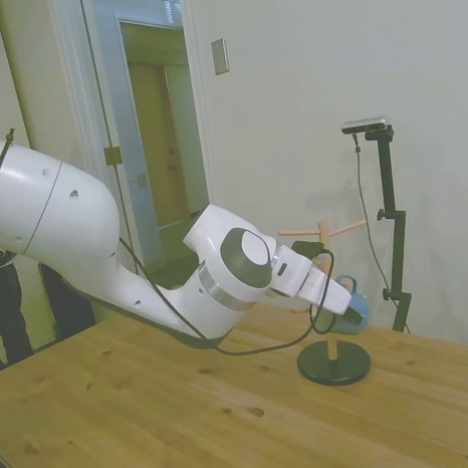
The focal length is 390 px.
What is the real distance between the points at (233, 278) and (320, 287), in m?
0.146
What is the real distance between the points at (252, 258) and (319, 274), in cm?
11.5
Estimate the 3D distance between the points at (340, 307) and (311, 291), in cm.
5.1
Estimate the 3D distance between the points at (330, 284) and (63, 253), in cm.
36.1
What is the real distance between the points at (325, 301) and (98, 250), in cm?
32.4
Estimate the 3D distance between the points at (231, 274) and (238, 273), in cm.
0.9
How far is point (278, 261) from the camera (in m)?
0.610
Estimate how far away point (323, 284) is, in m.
0.575
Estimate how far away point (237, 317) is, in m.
0.548
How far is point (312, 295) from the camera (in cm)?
57.3
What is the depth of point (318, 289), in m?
0.574
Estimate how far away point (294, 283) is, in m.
0.572
